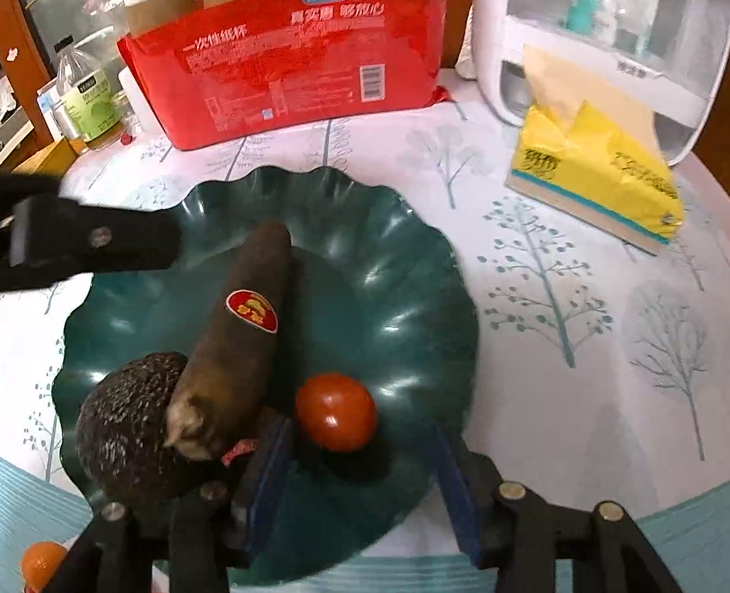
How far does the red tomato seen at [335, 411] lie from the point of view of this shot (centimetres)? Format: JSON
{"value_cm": 13}
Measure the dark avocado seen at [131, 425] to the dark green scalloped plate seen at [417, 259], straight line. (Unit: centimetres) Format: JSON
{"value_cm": 15}
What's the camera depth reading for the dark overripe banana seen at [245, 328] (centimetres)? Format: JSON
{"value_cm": 13}
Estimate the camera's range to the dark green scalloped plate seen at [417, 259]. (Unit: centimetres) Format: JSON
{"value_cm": 18}
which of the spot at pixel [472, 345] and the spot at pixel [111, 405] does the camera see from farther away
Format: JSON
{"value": "spot at pixel [472, 345]"}
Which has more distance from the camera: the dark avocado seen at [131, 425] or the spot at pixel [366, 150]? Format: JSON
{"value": "spot at pixel [366, 150]"}
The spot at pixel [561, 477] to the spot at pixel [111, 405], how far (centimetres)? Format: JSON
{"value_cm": 20}
